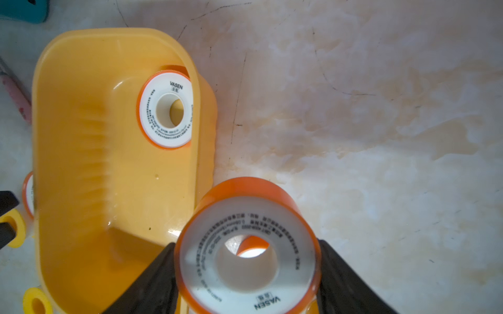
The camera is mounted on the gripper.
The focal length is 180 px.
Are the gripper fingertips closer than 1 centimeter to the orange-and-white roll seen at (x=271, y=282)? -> no
